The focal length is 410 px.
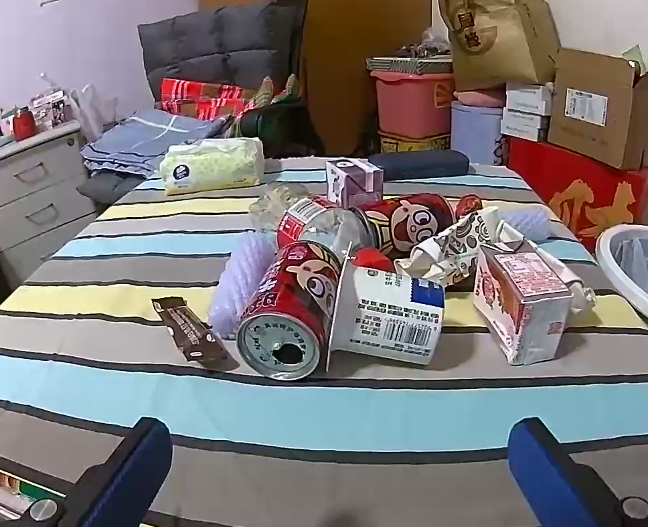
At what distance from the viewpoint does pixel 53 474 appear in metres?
0.163

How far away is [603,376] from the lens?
21.0cm

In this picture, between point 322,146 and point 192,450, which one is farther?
point 322,146

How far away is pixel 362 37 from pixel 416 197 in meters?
1.025

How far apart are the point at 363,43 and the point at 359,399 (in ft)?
3.968

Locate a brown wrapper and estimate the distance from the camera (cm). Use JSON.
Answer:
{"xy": [192, 332], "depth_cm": 25.8}

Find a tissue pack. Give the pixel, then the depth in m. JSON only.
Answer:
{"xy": [212, 163], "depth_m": 0.515}

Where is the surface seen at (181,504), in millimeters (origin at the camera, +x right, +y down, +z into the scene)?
(-67, 108, 157)

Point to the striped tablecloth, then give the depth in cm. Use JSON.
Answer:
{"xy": [279, 415], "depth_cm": 20.6}

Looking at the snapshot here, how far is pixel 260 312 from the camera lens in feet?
0.692

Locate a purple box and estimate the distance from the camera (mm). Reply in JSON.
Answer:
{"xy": [353, 181], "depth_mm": 347}

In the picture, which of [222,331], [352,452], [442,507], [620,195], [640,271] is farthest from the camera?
[620,195]

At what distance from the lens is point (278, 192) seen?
34.7cm

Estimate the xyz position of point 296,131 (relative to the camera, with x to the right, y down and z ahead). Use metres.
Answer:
(-0.075, -0.352, 1.059)

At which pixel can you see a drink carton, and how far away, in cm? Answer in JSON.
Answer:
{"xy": [520, 301], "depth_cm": 20.9}

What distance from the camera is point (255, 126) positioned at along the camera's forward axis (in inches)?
30.51

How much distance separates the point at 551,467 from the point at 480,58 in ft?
3.639

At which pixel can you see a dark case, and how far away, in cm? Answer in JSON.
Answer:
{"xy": [417, 163], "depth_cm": 53.6}

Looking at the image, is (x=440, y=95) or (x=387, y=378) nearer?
(x=387, y=378)

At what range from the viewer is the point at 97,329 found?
0.276 m

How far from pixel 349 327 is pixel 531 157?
984mm

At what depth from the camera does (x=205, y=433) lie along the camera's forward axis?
0.195 metres

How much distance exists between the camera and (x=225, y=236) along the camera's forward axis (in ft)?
1.332
